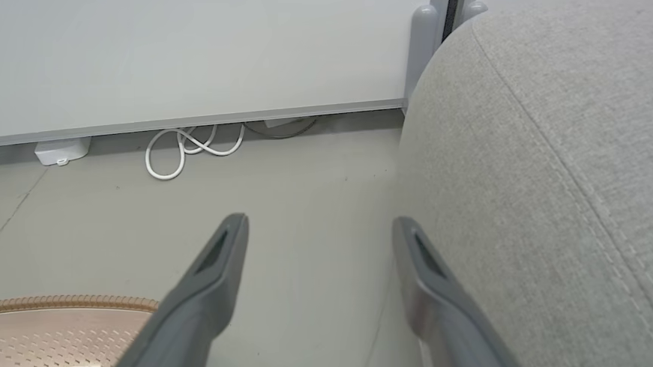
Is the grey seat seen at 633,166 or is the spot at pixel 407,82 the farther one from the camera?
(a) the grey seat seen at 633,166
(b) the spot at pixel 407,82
b

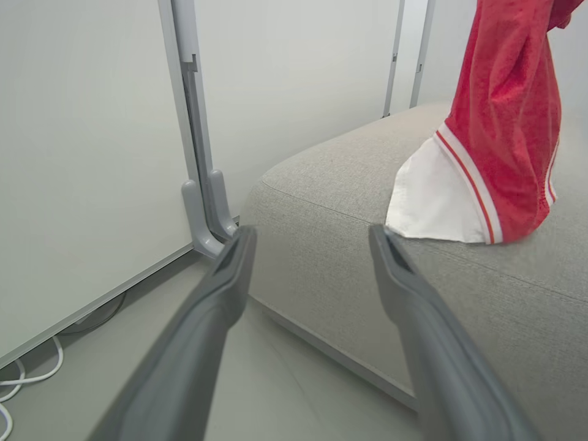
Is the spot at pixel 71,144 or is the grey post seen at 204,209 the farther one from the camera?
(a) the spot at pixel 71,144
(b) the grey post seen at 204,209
b

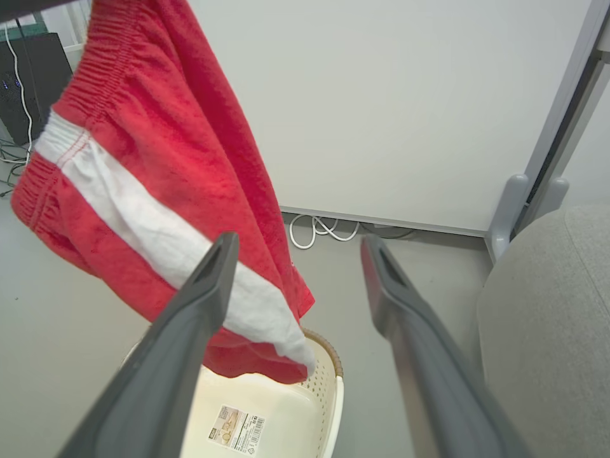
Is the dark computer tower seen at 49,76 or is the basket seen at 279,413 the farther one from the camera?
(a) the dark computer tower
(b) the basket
a

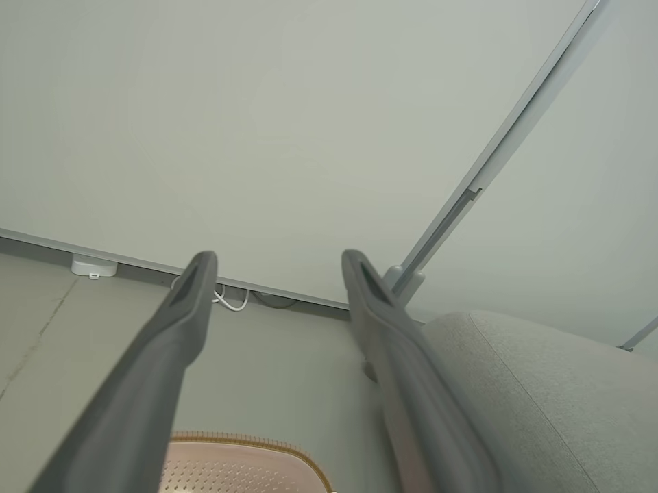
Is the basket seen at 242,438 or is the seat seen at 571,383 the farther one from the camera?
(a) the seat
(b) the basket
a

